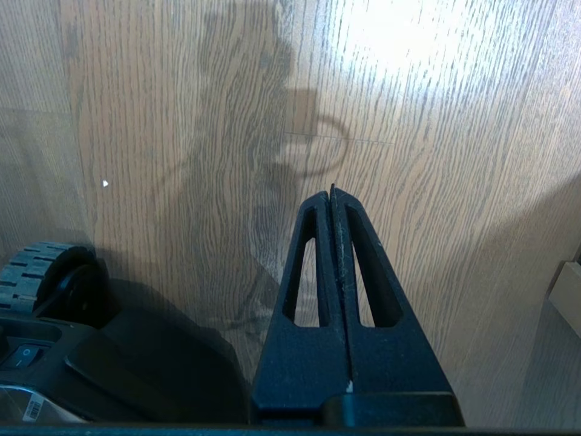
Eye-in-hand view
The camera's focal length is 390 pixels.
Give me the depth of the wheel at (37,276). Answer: 17.0 inches
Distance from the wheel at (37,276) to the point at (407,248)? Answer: 17.3 inches
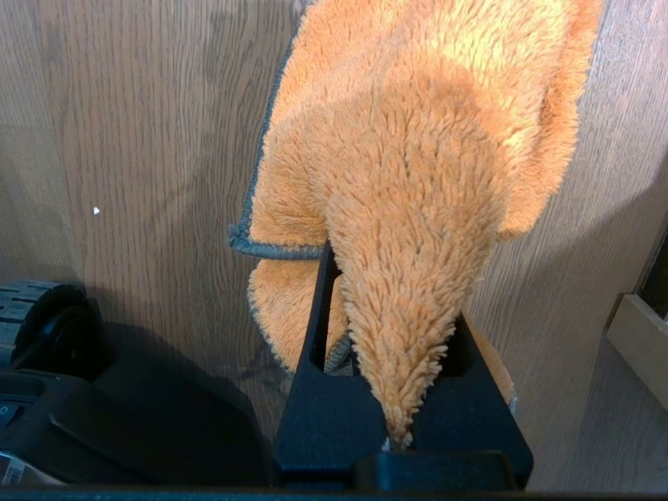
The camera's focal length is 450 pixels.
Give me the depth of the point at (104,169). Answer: 18.3 inches
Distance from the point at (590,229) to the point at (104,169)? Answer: 20.5 inches
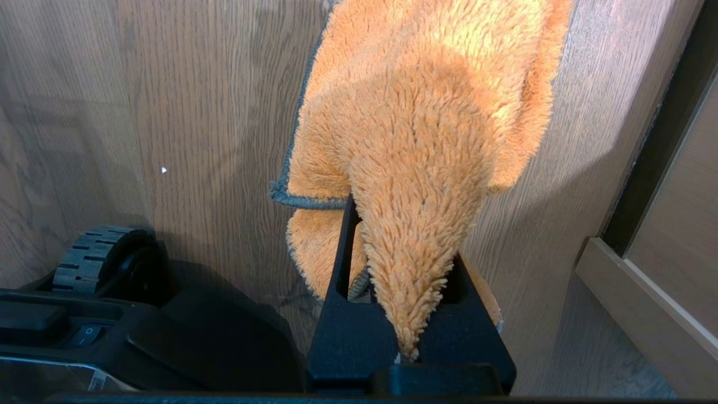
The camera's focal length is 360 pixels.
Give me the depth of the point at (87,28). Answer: 16.4 inches
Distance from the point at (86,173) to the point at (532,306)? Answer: 27.1 inches
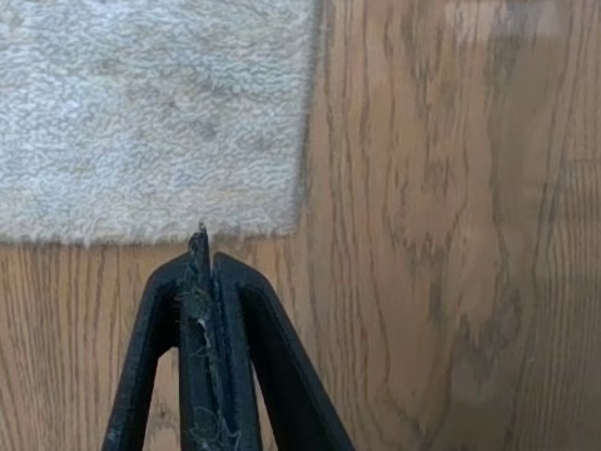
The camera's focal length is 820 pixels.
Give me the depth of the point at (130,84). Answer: 17.1 inches
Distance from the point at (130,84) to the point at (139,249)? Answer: 4.1 inches
